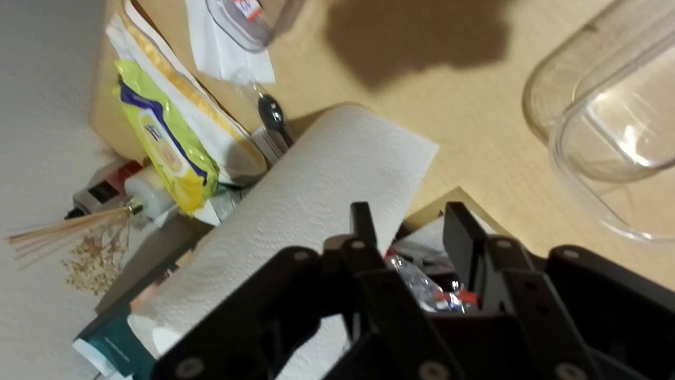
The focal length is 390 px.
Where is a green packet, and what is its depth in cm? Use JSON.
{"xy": [183, 164], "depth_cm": 57.4}
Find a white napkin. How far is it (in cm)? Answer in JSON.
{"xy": [221, 57], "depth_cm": 47.9}
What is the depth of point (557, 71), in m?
0.32
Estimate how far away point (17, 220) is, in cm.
62.0
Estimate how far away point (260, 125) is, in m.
0.52
